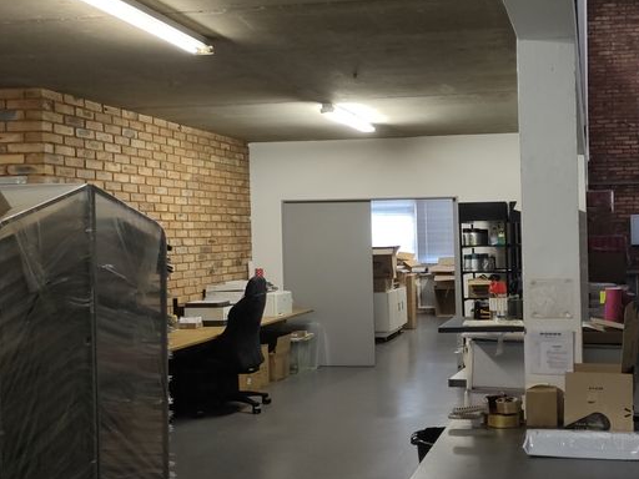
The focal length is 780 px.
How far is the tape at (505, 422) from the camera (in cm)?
263.4
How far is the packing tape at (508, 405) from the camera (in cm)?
263.0
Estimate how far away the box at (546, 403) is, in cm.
263.8
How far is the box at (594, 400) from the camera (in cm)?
257.9
